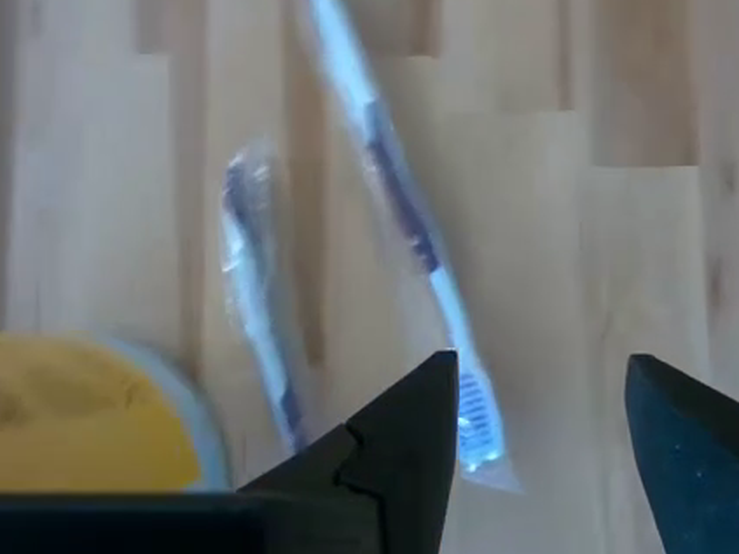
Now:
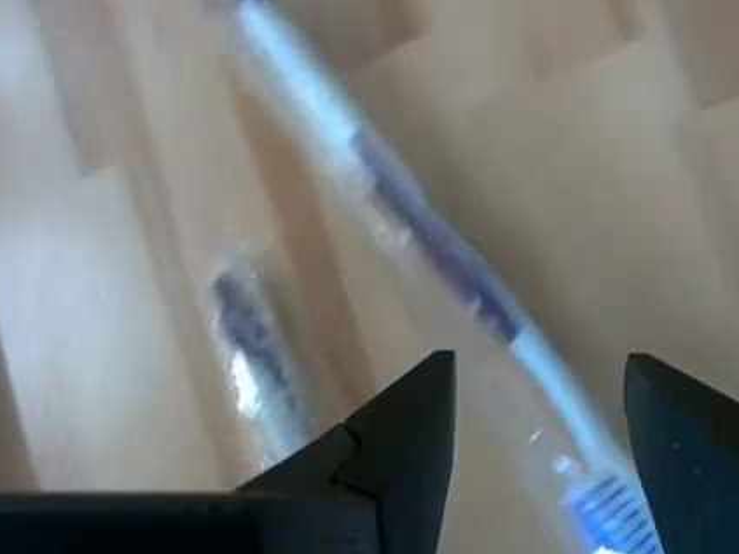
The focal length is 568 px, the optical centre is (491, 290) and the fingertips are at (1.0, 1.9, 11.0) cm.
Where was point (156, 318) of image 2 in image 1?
[168, 179]
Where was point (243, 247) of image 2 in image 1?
[260, 150]
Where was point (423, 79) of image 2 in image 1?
[426, 83]
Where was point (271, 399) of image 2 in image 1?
[246, 262]
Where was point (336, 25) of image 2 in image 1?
[379, 25]
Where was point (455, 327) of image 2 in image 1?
[397, 250]
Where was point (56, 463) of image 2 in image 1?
[32, 287]
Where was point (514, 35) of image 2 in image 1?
[495, 77]
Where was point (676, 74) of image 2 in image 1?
[586, 139]
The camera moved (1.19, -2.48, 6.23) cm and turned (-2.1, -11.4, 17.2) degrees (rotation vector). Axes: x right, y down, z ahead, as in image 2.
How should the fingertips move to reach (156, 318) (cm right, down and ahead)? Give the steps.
In image 1: (168, 179)
Lens distortion: small
Corrected for the turn = (168, 179) rotated by (2.1, 11.4, -17.2) degrees = (282, 245)
Disparity in x = 282 - 156 = 126 px
Pixels from centre = 282 - 491 = -209 px
Depth = (focal length * move right - pixels from centre * move ahead) / disparity = (568 * 1.19 - (-209) * 6.23) / 126 = (675.92 - (-1302.07)) / 126 = 1977.99 / 126 = 15.7 cm
Right of the camera = (x - centre x) * depth / focal length = (156 - 491) * 15.7 / 568 = -9.3 cm
Down from the camera = (y - centre y) * depth / focal length = (318 - 290) * 15.7 / 568 = 0.8 cm
From the fingertips = (right, down, depth) - fingertips = (-9.3, 0.8, 15.7) - (1.0, 1.9, 11.0) = (-10.3, -1.1, 4.7) cm
Between the fingers? no
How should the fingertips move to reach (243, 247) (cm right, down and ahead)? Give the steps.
In image 1: (260, 150)
Lens distortion: small
Corrected for the turn = (260, 150) rotated by (2.1, 11.4, -17.2) degrees = (349, 192)
Disparity in x = 349 - 243 = 106 px
Pixels from centre = 349 - 491 = -142 px
Depth = (focal length * move right - pixels from centre * move ahead) / disparity = (568 * 1.19 - (-142) * 6.23) / 106 = (675.92 - (-884.66)) / 106 = 1560.58 / 106 = 14.7 cm
Right of the camera = (x - centre x) * depth / focal length = (243 - 491) * 14.7 / 568 = -6.4 cm
Down from the camera = (y - centre y) * depth / focal length = (247 - 290) * 14.7 / 568 = -1.1 cm
From the fingertips = (right, down, depth) - fingertips = (-6.4, -1.1, 14.7) - (1.0, 1.9, 11.0) = (-7.4, -3.0, 3.7) cm
Between the fingers? no
